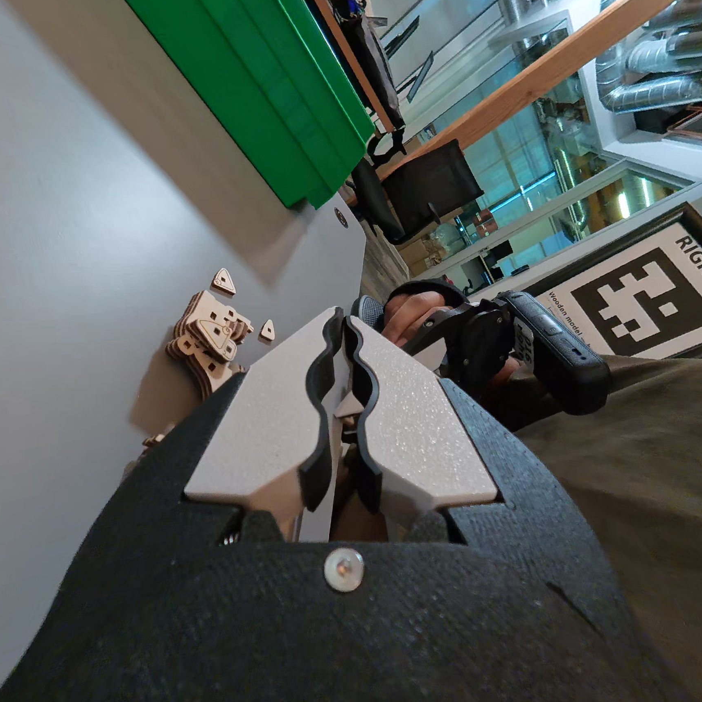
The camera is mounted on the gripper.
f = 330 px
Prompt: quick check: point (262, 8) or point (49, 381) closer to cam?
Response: point (49, 381)

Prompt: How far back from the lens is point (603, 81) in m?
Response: approx. 2.93 m

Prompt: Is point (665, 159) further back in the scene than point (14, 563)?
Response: yes

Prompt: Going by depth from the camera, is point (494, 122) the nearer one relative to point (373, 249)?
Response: yes

